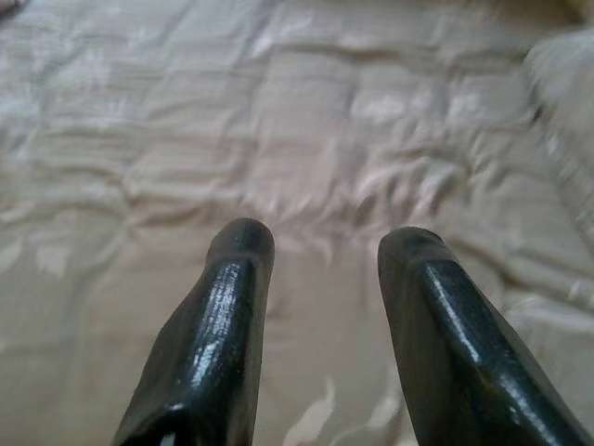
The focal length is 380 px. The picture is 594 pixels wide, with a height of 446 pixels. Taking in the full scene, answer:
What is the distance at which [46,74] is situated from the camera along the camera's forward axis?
0.512m

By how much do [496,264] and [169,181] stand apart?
0.378 m

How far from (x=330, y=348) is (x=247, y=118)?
0.320m

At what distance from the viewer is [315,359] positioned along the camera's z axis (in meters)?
0.336

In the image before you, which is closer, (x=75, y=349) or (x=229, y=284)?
(x=229, y=284)

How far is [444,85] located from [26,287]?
1.974 feet

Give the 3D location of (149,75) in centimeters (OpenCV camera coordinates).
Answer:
(-21.9, -21.4, 53.2)

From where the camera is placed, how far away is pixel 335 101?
53.8cm

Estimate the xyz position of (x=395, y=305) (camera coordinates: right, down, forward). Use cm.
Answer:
(2.3, 2.0, 8.9)

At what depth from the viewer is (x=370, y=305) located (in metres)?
0.369

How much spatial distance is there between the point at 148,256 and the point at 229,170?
140mm

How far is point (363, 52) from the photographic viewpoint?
60.3cm

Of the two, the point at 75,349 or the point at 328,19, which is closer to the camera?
the point at 75,349

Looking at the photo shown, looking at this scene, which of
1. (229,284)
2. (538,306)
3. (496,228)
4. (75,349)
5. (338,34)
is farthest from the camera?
(338,34)

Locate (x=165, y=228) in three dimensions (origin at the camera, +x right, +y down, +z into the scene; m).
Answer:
(-0.146, 0.005, 0.400)

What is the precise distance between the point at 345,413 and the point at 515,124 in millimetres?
463

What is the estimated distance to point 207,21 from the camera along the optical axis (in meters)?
0.614

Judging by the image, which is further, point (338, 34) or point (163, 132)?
point (338, 34)

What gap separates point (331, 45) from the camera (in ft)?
1.989

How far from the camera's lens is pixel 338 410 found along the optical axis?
31.4 cm

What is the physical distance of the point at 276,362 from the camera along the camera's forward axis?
13.06 inches

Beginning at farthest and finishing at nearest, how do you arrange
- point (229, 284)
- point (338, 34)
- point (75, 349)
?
1. point (338, 34)
2. point (75, 349)
3. point (229, 284)

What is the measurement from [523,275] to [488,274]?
0.124ft
